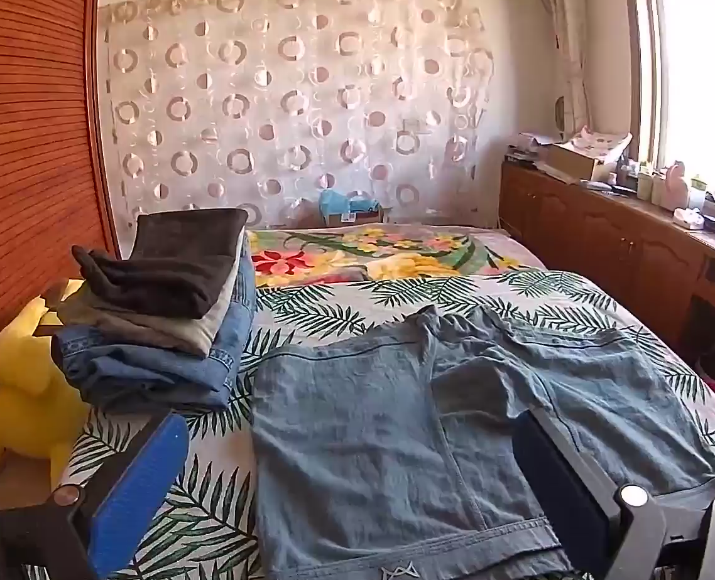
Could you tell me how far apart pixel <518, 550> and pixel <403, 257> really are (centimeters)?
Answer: Estimated: 113.6 centimeters.
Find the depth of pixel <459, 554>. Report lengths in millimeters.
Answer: About 192 millimeters.
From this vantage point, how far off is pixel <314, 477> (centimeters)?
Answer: I'd estimate 24.6 centimeters.
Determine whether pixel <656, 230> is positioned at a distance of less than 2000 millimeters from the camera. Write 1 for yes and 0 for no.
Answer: 1
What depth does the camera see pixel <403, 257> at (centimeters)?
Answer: It's 128.7 centimeters away.
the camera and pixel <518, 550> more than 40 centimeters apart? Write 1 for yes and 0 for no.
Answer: 0
